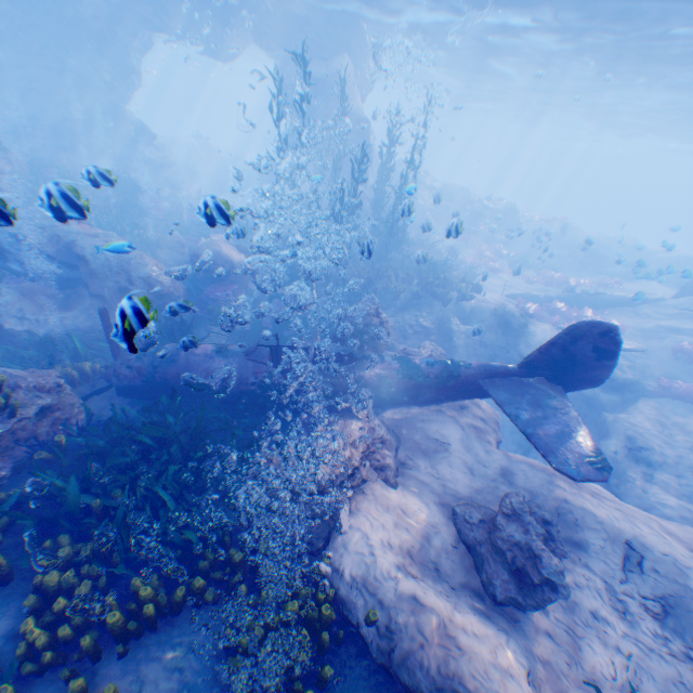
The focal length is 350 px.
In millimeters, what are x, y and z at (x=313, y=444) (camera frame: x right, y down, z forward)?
(-544, 1613, 5703)

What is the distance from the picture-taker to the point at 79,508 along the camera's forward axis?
4.91 m

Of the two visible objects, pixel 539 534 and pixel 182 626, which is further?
pixel 539 534

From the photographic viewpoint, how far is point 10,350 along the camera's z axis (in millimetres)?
8688

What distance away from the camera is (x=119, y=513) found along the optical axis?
4832 mm

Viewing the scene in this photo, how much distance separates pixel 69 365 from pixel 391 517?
815cm

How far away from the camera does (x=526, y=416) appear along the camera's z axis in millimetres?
6434

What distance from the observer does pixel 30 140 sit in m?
23.0

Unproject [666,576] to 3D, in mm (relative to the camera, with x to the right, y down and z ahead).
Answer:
(5032, 3619, 5449)

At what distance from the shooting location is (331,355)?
25.8 feet

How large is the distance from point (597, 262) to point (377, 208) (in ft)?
64.3

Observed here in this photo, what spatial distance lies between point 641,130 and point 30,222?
55.6m

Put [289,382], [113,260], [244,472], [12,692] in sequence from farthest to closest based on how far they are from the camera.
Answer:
[113,260] → [289,382] → [244,472] → [12,692]

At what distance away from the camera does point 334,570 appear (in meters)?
4.94

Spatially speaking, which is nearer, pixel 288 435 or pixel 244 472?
pixel 244 472

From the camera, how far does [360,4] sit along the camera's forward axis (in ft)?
65.4

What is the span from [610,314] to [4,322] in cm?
2451

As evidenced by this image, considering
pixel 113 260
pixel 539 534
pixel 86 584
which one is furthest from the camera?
pixel 113 260

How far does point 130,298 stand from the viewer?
2486mm

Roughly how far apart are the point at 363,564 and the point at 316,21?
28.8 metres

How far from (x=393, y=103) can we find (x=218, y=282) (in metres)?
57.9

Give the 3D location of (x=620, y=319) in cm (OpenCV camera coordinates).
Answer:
(1396, -135, 1762)
